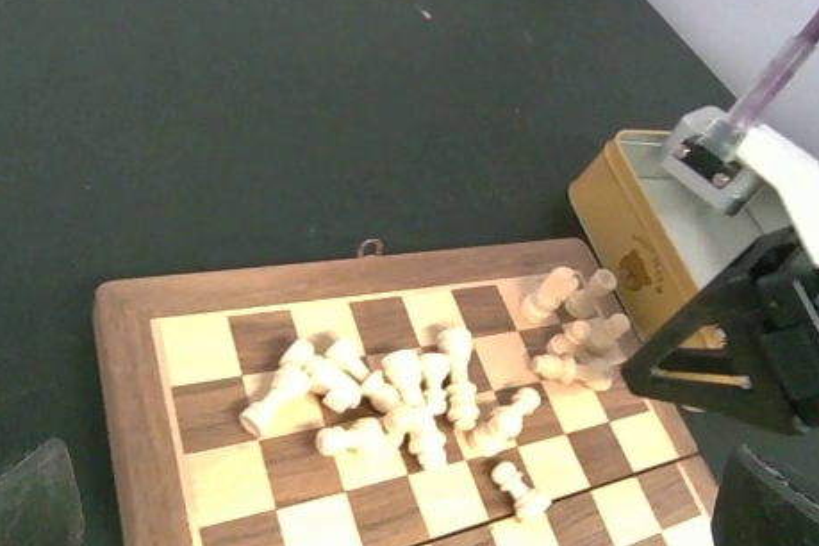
what's the in-plane offset to the board located at (x=243, y=527) from the tool tip's line
(A) right: 0.06m, then up: 0.14m (B) right: 0.06m, then down: 0.14m (C) left: 0.06m, then down: 0.14m (D) left: 0.06m, then up: 0.14m
-> C
How far forward along the approach axis does the board located at (x=243, y=527) sit relative to the gripper's fingertips?
(A) 0.08m (B) 0.21m (C) 0.13m
-> C
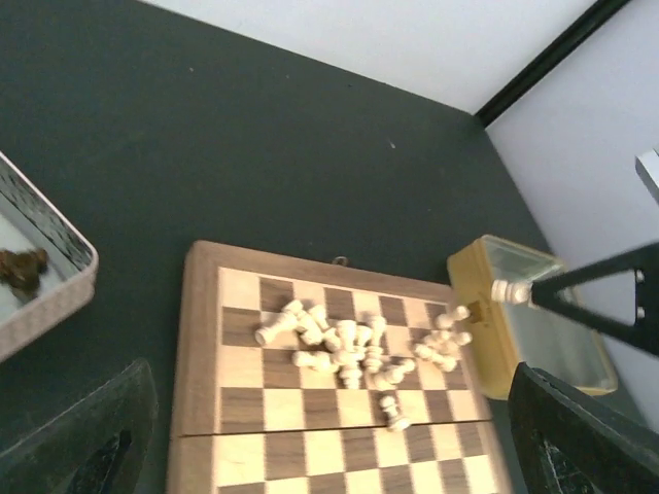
what's the in-plane offset to the board located at (x=262, y=424) from the tool tip's line
(A) right: 0.05m, then down: 0.15m (B) left: 0.05m, then down: 0.15m (C) left: 0.05m, then up: 0.15m (D) right: 0.05m, then up: 0.15m
-> B
How far forward along the approach axis does the board located at (x=262, y=424) sit relative to the gripper's fingertips?
(A) 0.12m (B) 0.08m (C) 0.19m (D) 0.05m
-> A
